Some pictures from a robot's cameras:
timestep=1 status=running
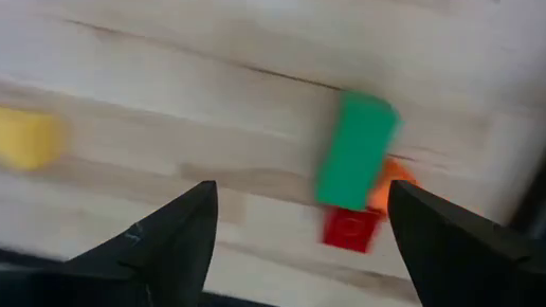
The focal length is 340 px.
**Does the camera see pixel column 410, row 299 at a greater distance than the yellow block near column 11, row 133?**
yep

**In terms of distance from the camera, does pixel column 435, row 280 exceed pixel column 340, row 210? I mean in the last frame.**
nope

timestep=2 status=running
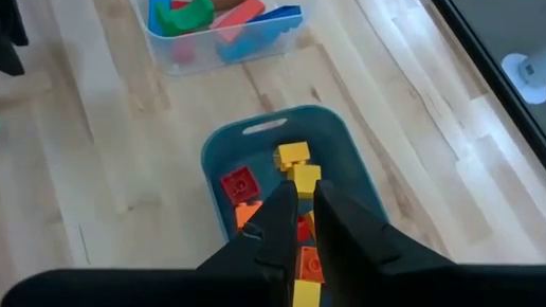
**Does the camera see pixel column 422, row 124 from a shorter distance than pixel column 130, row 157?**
nope

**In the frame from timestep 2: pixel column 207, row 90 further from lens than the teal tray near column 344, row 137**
yep

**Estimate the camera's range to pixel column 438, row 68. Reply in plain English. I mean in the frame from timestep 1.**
It's about 19.1 cm away.

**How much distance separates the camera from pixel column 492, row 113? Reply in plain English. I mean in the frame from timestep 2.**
Roughly 49.5 cm.

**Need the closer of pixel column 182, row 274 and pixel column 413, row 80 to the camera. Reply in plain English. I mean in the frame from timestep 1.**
Pixel column 182, row 274 is the nearer one.

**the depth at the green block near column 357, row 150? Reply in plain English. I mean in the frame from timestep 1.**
Its depth is about 18.5 cm.

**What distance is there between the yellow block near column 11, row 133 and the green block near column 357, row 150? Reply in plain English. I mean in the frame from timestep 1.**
21.0 cm

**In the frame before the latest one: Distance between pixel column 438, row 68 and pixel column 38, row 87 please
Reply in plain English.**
It comes to 24.7 cm.

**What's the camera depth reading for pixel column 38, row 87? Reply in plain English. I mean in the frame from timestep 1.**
Roughly 22.2 cm from the viewpoint.

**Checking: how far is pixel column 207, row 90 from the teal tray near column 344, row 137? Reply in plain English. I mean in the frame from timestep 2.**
About 17.2 cm apart.

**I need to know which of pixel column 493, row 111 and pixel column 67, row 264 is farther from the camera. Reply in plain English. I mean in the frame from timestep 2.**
Pixel column 493, row 111 lies farther out.

